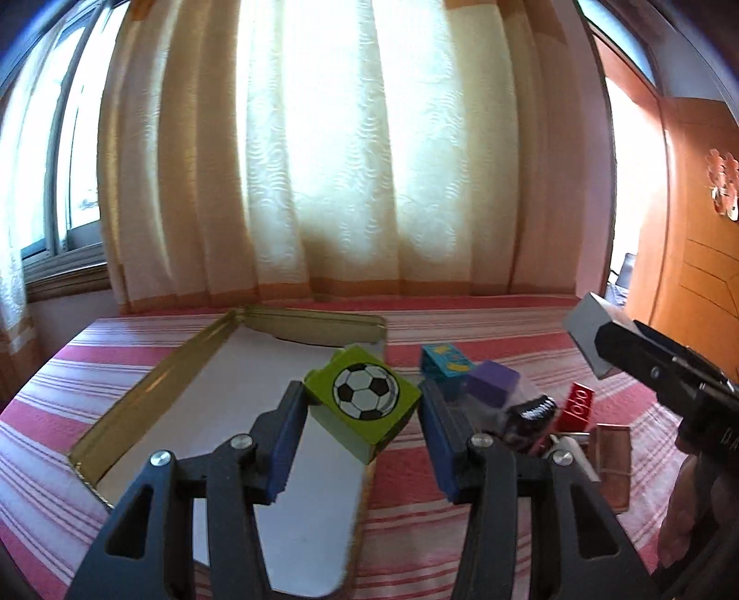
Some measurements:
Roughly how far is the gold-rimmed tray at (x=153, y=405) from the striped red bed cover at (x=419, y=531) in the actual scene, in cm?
23.5
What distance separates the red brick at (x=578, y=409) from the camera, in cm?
20.0
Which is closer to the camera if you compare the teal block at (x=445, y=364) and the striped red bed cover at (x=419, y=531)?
striped red bed cover
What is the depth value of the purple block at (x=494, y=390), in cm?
21.1
